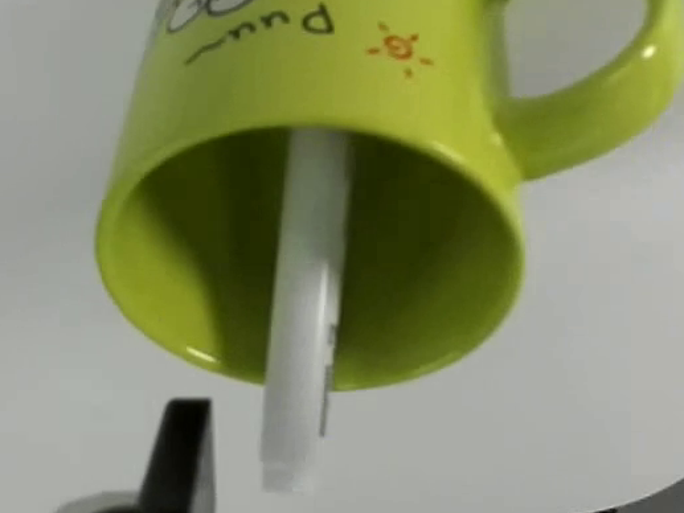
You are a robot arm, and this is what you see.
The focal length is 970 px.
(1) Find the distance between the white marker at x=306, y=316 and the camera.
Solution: Approx. 7.7 inches.
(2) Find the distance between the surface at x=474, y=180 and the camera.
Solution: Approx. 7.0 inches.
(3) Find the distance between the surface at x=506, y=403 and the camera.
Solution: Approx. 16.1 inches.
